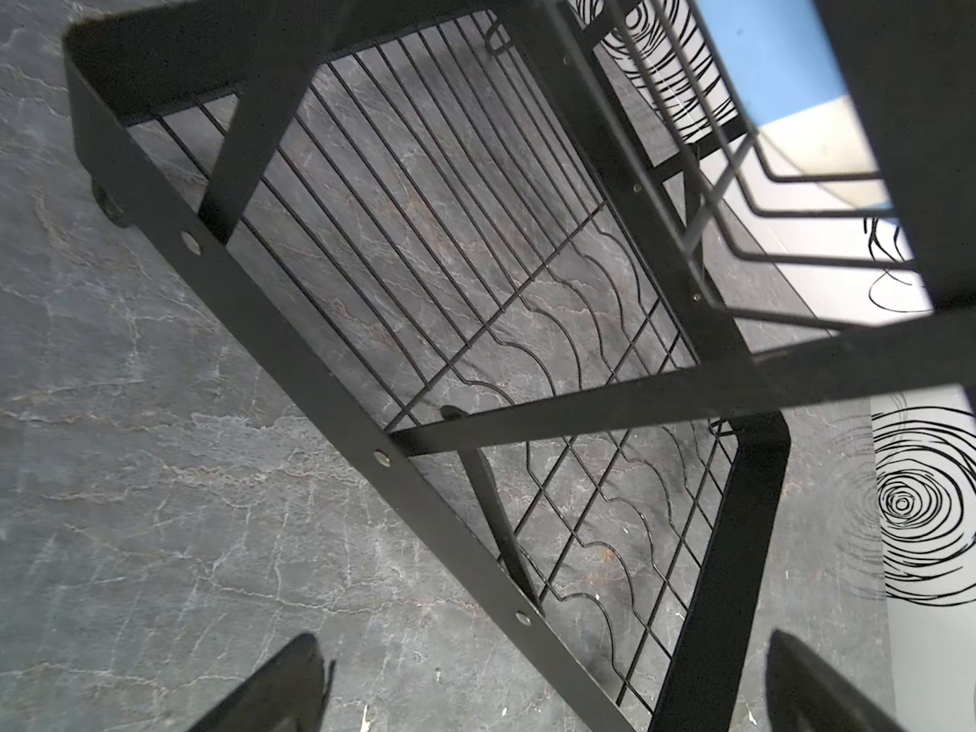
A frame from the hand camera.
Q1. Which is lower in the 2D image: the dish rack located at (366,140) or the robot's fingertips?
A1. the robot's fingertips

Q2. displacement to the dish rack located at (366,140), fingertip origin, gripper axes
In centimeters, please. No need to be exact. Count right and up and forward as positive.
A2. -10, +8, +24

